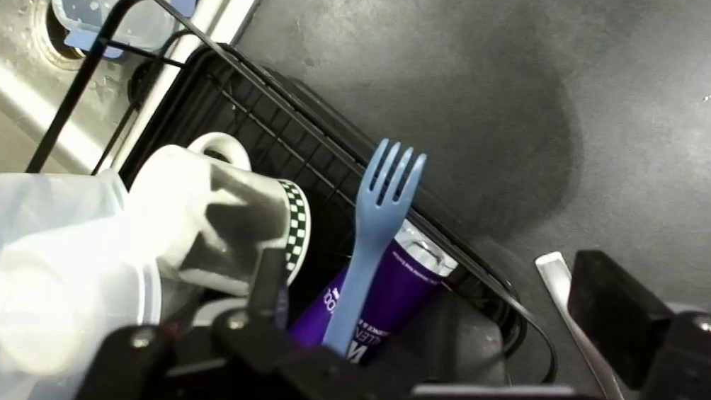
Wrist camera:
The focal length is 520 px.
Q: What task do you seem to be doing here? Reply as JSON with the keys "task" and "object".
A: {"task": "picking up a utensil from or placing it in a dish rack", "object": "blue fork"}
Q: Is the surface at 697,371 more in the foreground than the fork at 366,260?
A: yes
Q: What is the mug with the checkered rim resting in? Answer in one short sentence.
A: The mug is resting in a black wire rack.
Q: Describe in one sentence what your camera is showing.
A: A black wire dish rack beside a metal sink and on a grey countertop holds a white mug, clear plastic containers and a purple package, with a blue fork in front of the gripper and a metal utensil lying on the counter.
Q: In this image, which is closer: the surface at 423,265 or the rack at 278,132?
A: the surface at 423,265
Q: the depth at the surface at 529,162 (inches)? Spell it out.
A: fourteen inches
